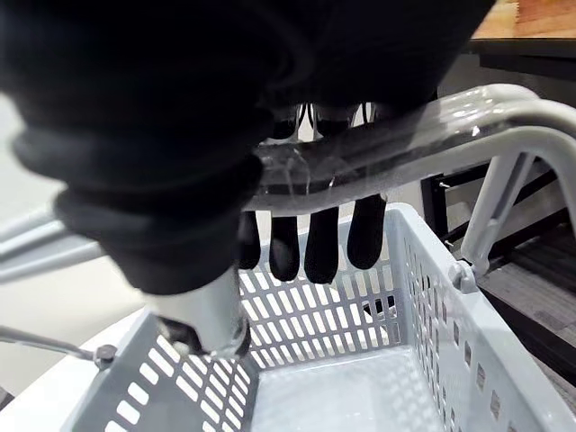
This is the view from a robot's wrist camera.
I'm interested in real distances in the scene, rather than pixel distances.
* **pixel (418,408) to pixel (347,384) dist:** 3.2 in.
* **distance camera to pixel (471,146):** 2.6 in.
* **depth at pixel (202,316):** 3.1 in.
* **camera range to pixel (344,66):** 2.3 in.
* **farther from camera (pixel (351,185) vs pixel (418,408)):** Pixel (418,408).
* **nearer the camera, pixel (459,338) or pixel (347,384):** Pixel (459,338).
